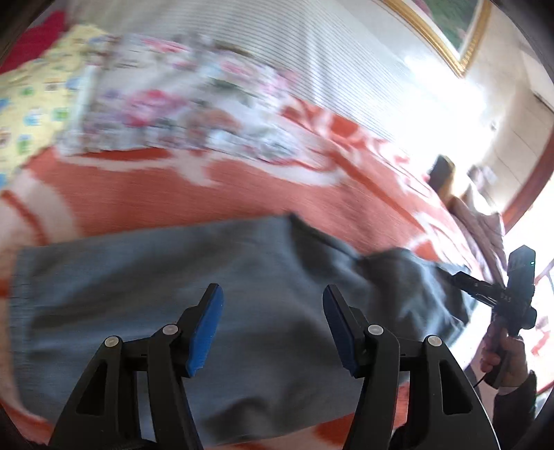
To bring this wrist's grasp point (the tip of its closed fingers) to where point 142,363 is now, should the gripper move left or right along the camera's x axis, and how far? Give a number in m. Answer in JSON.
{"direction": "left", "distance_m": 0.049}

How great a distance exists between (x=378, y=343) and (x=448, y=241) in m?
0.678

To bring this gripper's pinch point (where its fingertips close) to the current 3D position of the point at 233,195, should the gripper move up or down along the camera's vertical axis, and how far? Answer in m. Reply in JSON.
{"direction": "up", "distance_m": 0.086}

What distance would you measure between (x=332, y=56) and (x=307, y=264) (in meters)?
0.540

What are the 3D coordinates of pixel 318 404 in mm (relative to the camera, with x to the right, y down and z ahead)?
(46, 173, 162)

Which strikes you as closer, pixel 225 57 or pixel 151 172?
pixel 151 172

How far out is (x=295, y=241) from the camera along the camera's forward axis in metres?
0.256

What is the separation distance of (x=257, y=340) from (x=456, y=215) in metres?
1.506

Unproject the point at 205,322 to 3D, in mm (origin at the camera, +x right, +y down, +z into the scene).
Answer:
(-29, 38, 82)

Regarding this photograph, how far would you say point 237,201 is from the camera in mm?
280

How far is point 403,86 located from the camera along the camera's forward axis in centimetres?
51.0

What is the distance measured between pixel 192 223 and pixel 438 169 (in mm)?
1461

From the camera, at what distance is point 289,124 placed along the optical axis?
49.1 cm

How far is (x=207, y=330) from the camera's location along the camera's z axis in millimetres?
83

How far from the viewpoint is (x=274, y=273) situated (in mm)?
221

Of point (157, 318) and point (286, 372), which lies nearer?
point (157, 318)

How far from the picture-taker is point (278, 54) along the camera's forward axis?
0.387 meters

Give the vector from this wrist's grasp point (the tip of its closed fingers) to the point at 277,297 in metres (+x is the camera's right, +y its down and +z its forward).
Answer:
(0.004, 0.029, 0.075)

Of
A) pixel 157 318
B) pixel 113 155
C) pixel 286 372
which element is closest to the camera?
pixel 157 318

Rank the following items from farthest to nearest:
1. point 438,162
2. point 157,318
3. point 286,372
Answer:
point 438,162
point 286,372
point 157,318

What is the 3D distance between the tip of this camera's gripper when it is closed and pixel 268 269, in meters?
0.091

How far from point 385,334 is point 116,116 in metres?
0.403

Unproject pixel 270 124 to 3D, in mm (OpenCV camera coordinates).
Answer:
(-5, -215, 386)

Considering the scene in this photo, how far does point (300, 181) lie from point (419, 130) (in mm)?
694

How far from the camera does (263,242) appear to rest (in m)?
0.239

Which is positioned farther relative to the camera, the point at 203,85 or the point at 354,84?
the point at 354,84

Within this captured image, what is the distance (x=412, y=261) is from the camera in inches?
12.09
